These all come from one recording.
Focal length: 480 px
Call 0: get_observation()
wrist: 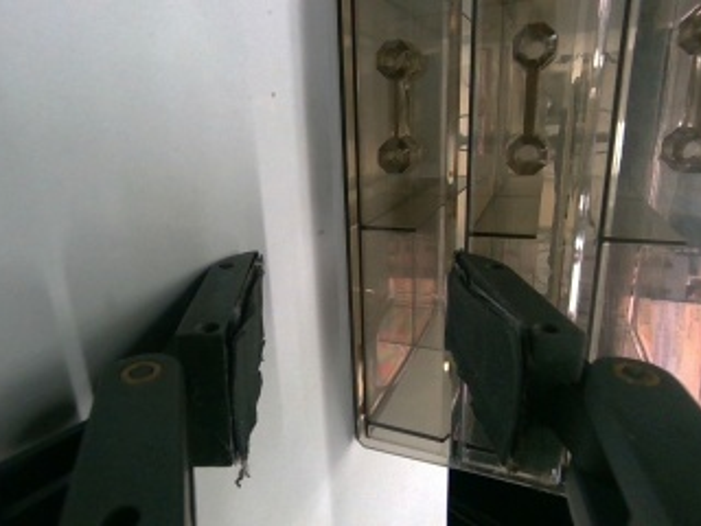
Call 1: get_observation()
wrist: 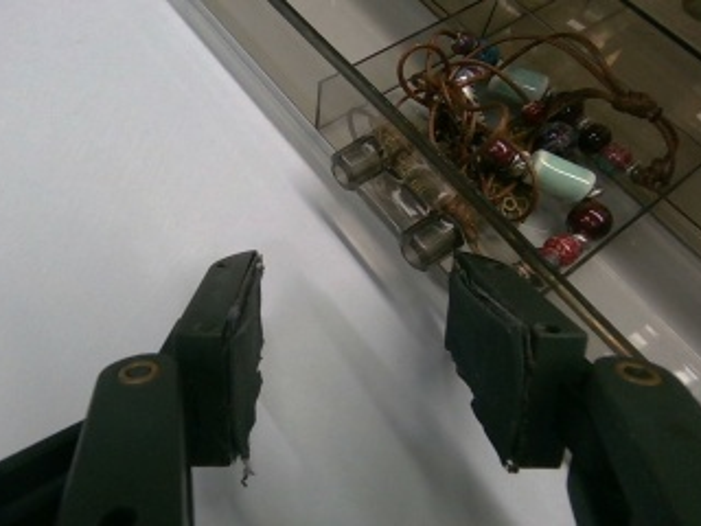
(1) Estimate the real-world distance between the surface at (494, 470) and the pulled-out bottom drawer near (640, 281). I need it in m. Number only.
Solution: 0.06
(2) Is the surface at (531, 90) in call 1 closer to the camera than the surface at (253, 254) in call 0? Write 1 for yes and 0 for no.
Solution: 0
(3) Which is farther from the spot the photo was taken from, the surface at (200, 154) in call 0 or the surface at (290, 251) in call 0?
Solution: surface at (290, 251) in call 0
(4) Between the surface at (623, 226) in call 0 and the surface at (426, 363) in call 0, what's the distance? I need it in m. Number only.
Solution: 0.07
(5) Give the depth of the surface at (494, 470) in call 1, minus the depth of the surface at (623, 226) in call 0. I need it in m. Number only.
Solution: -0.02
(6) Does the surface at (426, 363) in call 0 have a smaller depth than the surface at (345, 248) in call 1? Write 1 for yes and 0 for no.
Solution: 0
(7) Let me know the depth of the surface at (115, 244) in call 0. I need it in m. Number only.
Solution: 0.07
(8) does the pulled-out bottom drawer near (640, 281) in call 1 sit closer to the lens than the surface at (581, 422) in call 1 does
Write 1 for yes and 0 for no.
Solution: 0
